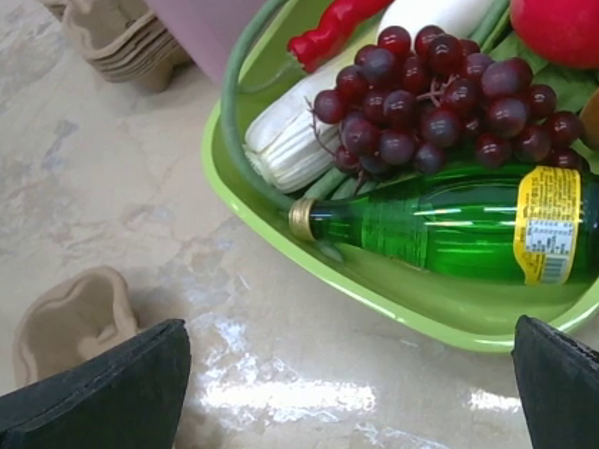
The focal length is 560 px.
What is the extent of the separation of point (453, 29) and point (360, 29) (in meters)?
0.073

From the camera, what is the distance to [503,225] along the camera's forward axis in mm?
287

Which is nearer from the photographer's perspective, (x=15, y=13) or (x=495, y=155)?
(x=495, y=155)

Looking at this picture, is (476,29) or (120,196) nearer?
(476,29)

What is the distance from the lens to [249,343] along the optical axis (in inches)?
15.66

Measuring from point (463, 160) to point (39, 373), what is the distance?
330 mm

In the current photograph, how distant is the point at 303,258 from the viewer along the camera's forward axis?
31.4 centimetres

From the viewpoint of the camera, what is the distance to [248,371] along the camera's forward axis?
389mm

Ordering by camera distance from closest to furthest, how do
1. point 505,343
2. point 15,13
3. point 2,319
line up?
point 505,343 < point 2,319 < point 15,13

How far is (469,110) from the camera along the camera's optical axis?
295mm

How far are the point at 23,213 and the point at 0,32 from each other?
283mm

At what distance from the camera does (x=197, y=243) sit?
45.5 centimetres

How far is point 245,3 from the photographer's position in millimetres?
398

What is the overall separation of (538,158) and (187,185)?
29.1cm

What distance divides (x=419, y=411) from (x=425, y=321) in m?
0.090

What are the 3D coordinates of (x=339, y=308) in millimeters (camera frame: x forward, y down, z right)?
(380, 57, 27)

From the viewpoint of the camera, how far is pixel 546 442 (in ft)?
0.377

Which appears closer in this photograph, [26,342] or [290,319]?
[290,319]

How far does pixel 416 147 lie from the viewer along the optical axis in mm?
315

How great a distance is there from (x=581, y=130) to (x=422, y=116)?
9.3 cm

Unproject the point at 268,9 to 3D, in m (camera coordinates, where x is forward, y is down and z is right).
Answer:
(0.374, -0.138, -0.019)

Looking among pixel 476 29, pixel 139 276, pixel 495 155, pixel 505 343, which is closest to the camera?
pixel 505 343

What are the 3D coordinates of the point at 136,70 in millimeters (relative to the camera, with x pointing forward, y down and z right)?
(498, -129, -136)
